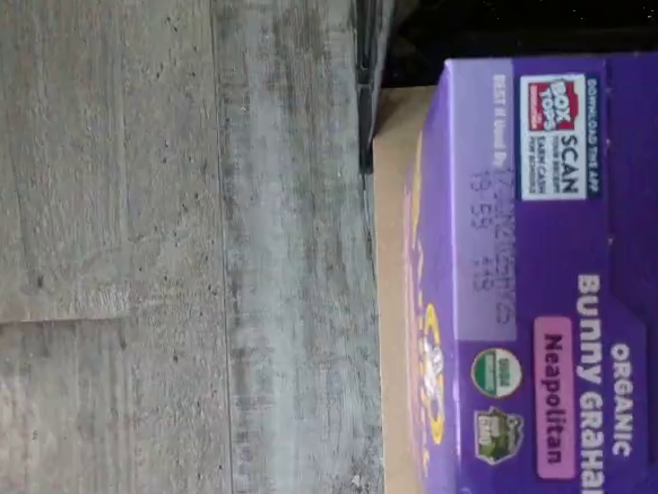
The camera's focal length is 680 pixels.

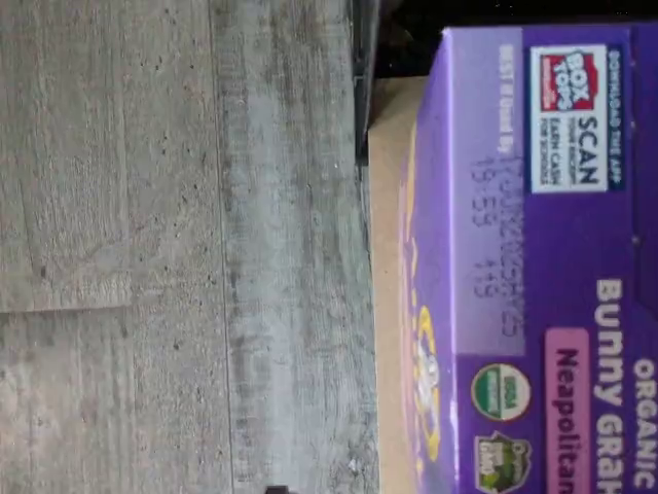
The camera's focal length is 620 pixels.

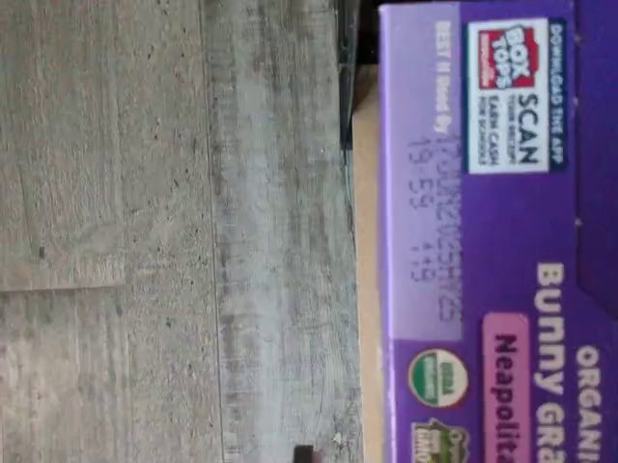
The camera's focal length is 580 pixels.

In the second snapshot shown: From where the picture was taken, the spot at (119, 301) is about 0.381 meters away.
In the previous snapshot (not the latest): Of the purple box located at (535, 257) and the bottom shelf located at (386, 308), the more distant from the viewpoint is the bottom shelf.
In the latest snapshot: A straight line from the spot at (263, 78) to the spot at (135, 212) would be 0.118 meters long.
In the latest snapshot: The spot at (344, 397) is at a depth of 0.372 meters.
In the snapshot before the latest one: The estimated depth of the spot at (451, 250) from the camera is 0.108 meters.
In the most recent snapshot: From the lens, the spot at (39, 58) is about 0.374 meters away.
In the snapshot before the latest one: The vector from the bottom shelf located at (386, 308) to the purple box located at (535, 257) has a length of 0.207 meters.
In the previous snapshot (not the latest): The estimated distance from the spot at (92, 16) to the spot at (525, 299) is 0.365 meters.
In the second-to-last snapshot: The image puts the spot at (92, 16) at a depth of 0.382 meters.
